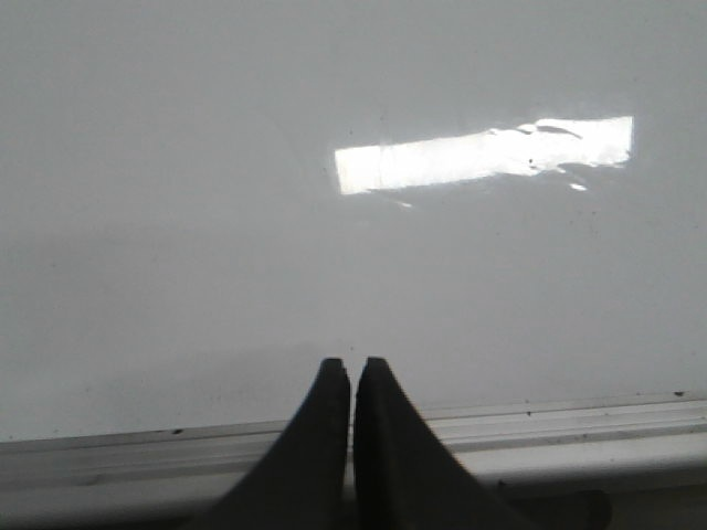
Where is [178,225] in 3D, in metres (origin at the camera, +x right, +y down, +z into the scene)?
(-0.050, -0.005, 0.154)

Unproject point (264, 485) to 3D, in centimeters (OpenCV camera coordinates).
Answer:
(-1.1, 3.0, 6.9)

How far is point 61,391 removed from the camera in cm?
14.7

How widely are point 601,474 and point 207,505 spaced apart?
98mm

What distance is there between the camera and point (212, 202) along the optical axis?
0.16m

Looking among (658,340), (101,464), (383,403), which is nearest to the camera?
(383,403)

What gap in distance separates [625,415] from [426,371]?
2.18 inches

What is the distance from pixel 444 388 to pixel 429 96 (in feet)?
0.29

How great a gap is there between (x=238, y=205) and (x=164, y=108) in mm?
37

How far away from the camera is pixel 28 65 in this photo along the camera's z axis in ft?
0.53

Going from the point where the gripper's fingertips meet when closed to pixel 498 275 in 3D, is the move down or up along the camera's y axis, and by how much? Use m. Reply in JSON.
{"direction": "up", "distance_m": 0.024}

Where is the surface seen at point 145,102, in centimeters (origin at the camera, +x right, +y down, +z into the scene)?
(-6.2, -4.2, 16.2)

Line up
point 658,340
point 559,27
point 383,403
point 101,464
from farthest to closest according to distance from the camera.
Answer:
point 559,27 → point 658,340 → point 101,464 → point 383,403

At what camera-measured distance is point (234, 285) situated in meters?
0.16

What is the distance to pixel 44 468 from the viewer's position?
5.36 inches

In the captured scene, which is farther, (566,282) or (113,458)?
(566,282)

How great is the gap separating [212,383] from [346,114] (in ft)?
0.29

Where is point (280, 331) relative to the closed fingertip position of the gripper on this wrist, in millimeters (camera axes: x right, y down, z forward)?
(-21, -8, 38)

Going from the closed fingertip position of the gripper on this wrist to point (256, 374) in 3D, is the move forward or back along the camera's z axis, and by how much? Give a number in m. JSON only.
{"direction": "forward", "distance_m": 0.032}

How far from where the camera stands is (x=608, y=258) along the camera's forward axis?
0.549 feet

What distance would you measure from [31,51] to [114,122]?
0.109 feet

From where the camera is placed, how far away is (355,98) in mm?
170

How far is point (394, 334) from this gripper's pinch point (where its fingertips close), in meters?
0.04

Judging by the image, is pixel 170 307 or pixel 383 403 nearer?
pixel 383 403

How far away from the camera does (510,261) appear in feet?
0.53

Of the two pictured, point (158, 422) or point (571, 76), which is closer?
point (158, 422)

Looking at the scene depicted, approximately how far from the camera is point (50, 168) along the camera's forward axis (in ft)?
0.51
